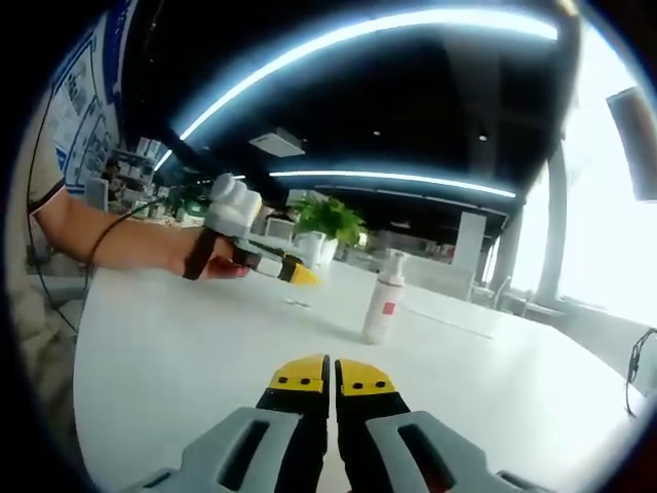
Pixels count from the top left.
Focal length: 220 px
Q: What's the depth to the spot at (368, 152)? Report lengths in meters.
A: 3.468
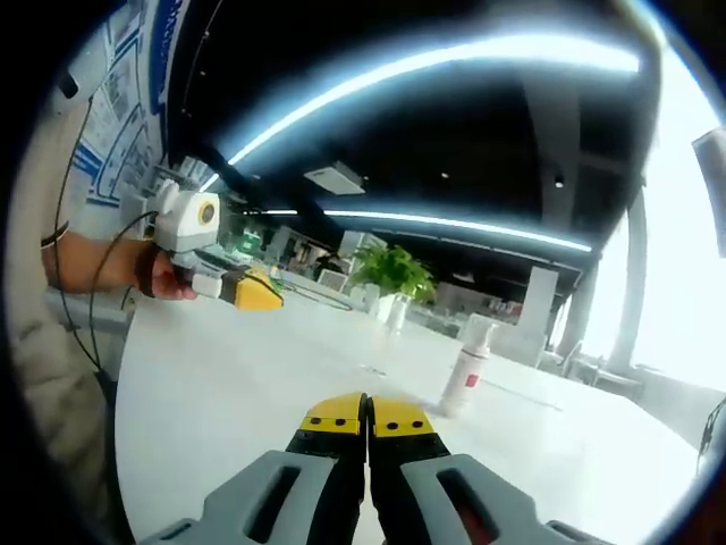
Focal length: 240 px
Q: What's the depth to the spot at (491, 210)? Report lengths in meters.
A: 3.229
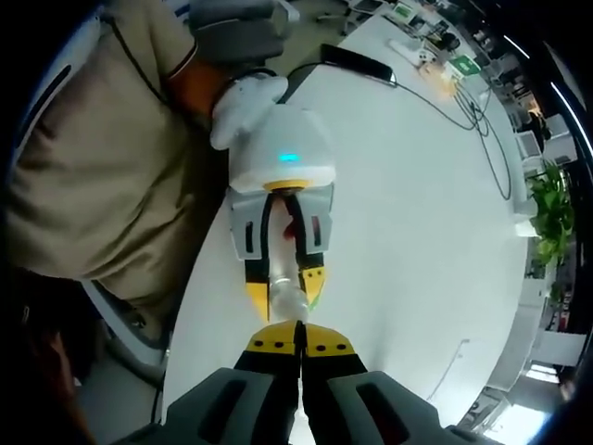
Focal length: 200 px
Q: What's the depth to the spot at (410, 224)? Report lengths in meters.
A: 0.269
